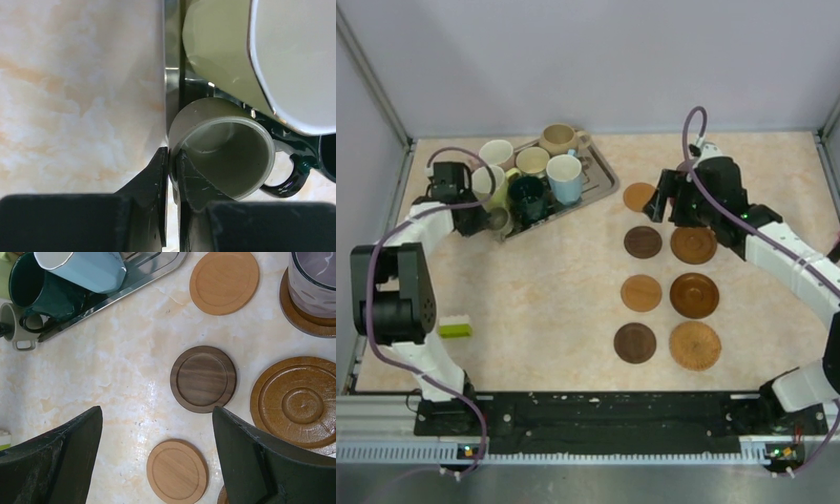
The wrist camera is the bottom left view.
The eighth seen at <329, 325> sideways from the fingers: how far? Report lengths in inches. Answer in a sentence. The TCP must translate sideways to align with the eighth seen at <329, 325>, by 7.2 inches right.
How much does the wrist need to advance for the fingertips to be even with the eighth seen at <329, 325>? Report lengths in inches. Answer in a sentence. Along the gripper's pointing direction, the eighth seen at <329, 325> lies ahead of the fingertips by 4.7 inches.
